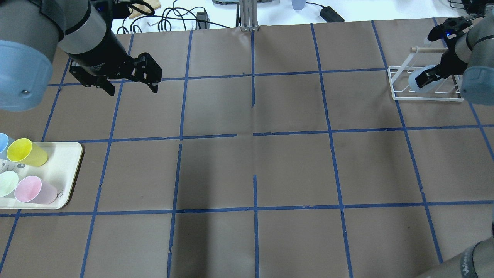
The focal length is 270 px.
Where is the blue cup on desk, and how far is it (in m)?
(298, 5), 1.191 m
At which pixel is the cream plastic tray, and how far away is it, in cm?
(61, 167), 86.9 cm
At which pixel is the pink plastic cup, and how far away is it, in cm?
(32, 189), 79.9 cm
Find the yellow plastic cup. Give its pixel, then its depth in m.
(23, 151), 0.858 m
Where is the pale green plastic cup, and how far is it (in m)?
(9, 180), 0.810 m
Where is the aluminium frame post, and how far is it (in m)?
(249, 10), 0.977 m
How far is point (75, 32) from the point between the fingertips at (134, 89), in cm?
21.2
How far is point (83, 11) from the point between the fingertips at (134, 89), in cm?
22.3
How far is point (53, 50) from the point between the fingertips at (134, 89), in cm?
26.7
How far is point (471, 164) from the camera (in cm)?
80.4
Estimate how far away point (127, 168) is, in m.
0.86
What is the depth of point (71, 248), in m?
0.77
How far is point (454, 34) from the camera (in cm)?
62.7
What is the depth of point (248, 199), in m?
0.80
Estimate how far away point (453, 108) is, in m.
0.89
